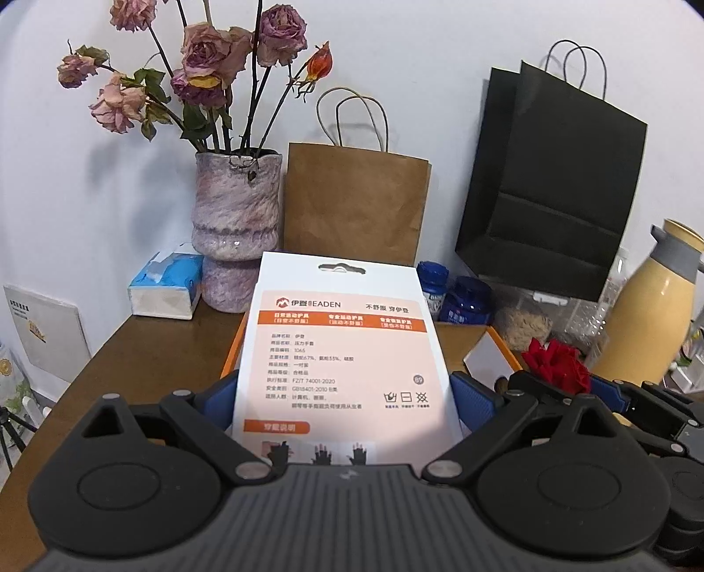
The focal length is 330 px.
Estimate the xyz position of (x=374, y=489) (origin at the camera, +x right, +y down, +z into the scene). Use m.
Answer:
(0.005, 0.037, 0.054)

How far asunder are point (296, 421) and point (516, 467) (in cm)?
8.2

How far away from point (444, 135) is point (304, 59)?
0.256 meters

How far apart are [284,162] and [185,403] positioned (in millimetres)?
477

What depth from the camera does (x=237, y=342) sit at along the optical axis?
323mm

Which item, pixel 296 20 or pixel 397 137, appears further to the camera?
pixel 397 137

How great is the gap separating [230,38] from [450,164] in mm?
383

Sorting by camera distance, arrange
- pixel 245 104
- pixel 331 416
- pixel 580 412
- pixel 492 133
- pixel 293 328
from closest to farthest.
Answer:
pixel 580 412
pixel 331 416
pixel 293 328
pixel 492 133
pixel 245 104

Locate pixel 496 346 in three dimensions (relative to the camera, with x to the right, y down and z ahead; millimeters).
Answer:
(201, 72, 414)

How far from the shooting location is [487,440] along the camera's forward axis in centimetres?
6.9

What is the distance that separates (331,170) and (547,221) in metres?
0.328

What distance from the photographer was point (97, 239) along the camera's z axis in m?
0.561

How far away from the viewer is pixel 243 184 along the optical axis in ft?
1.297

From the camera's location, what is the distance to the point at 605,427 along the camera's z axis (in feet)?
0.220

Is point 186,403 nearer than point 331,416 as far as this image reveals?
Yes

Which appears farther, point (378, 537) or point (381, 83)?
point (381, 83)

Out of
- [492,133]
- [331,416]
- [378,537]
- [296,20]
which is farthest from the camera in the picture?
[492,133]

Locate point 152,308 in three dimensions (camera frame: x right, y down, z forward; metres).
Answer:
(-0.301, 0.023, 0.435)

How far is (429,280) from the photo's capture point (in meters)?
0.522

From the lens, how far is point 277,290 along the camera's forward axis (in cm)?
16.2

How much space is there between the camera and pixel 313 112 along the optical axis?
46.1 cm

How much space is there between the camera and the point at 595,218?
0.402 metres

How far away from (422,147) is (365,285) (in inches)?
15.73
